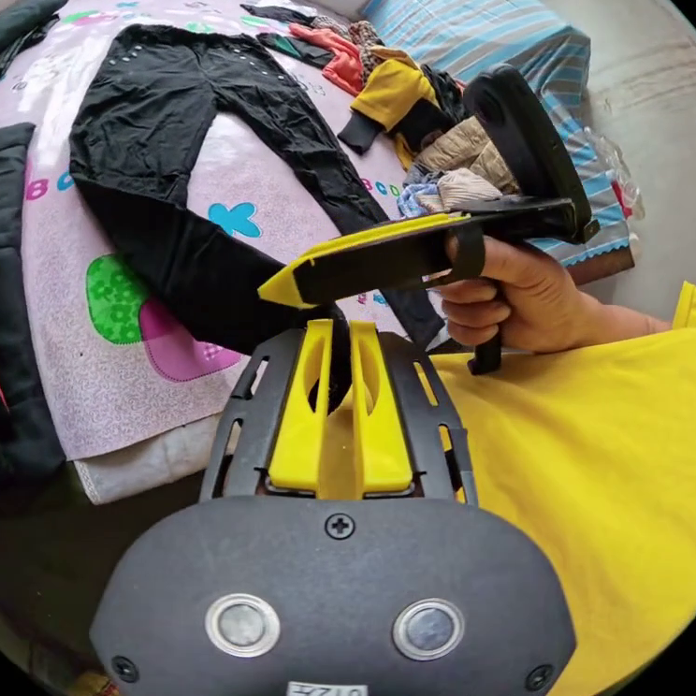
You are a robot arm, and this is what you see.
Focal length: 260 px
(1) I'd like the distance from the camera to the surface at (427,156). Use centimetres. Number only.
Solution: 68.4
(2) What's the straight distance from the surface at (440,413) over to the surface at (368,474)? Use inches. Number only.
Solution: 1.3
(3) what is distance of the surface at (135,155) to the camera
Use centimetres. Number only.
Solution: 23.3
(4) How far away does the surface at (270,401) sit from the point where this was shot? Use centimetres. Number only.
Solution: 8.3
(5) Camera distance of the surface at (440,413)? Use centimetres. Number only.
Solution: 8.2
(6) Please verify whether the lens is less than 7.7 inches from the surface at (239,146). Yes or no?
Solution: no
